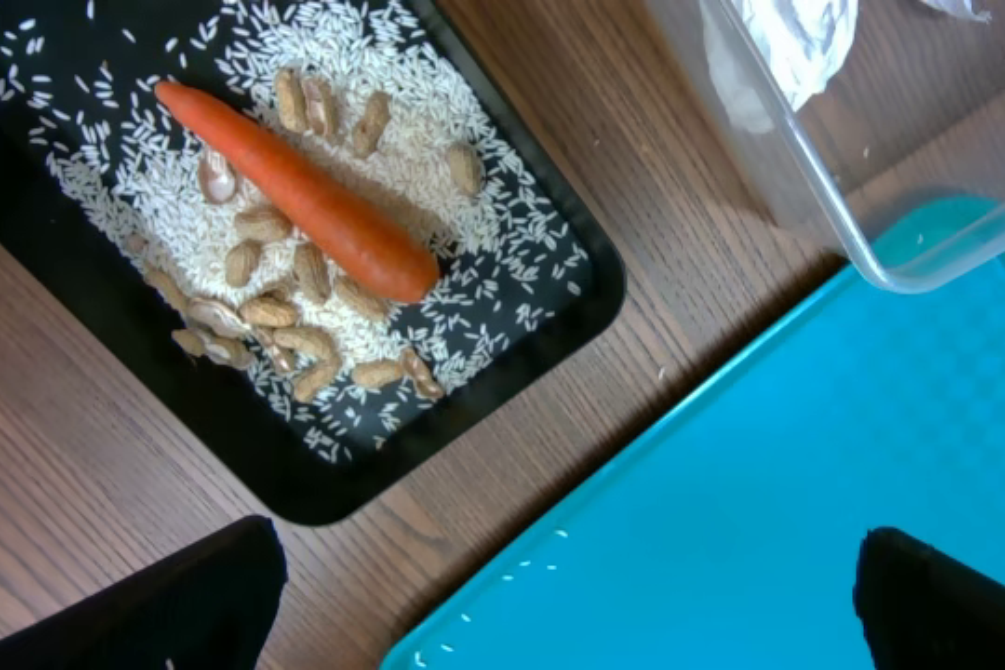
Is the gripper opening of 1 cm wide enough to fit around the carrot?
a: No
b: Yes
a
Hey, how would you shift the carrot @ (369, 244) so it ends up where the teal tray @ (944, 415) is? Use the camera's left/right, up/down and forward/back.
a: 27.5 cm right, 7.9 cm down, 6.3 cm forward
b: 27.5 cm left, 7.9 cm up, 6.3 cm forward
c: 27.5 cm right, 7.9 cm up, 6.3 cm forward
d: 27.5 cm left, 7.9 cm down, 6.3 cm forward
a
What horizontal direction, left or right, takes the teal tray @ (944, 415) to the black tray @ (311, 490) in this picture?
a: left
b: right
a
